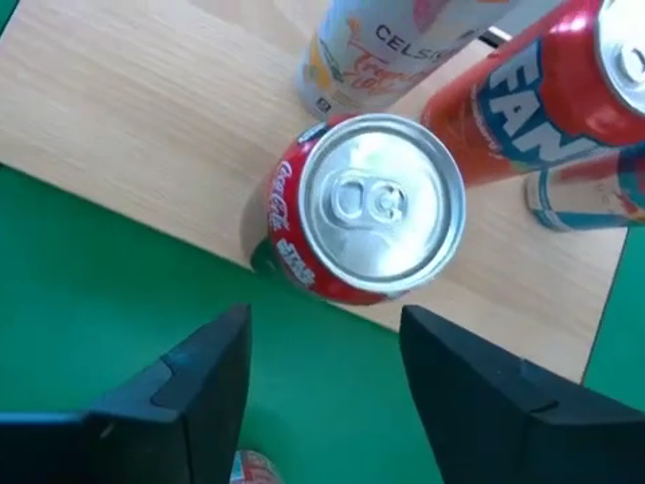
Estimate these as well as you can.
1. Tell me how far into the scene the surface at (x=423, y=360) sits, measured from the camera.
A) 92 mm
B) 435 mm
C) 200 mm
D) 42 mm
A
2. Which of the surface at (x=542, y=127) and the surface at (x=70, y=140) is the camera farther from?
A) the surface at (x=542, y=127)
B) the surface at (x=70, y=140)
B
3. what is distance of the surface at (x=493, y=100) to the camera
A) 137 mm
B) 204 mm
B
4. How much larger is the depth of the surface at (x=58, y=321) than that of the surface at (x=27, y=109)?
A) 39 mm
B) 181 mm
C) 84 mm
A
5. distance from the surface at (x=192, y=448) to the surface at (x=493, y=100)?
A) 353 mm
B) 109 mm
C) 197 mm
C
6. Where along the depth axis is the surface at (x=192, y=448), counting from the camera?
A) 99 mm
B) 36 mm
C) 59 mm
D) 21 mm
C
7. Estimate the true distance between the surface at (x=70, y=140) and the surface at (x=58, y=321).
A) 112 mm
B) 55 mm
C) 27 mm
A
